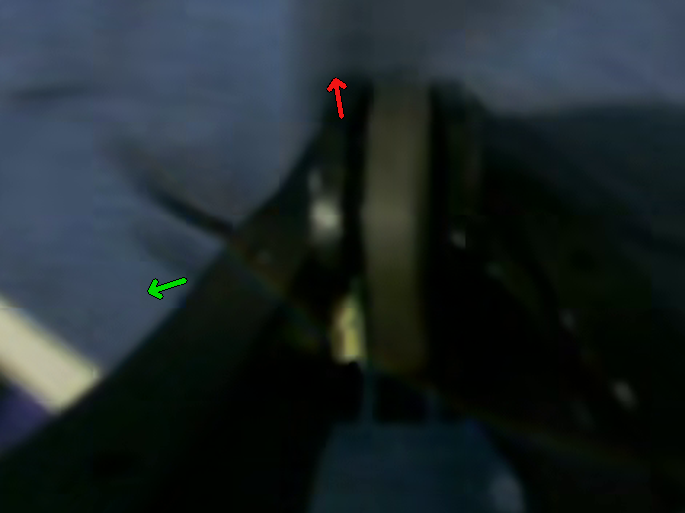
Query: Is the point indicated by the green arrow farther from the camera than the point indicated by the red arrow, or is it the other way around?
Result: I think the point indicated by the green arrow.
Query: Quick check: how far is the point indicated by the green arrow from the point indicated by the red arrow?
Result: About 60 mm apart.
